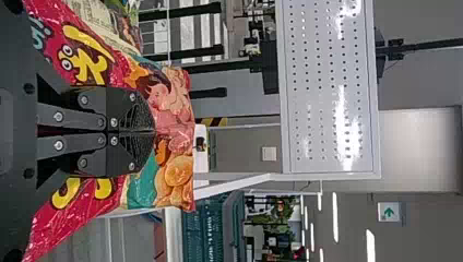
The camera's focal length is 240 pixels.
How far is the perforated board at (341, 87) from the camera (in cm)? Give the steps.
Real span ≈ 19.0 cm
Endpoints: (280, 91), (377, 86)
Apparent span = √((377 − 280)² + (91 − 86)²) = 97 px
Depth = focal length × real span ÷ apparent span = 240 × 19.0 ÷ 97 = 47.0 cm
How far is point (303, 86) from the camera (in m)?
0.492
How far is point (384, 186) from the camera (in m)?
1.973
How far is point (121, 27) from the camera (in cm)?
42.2
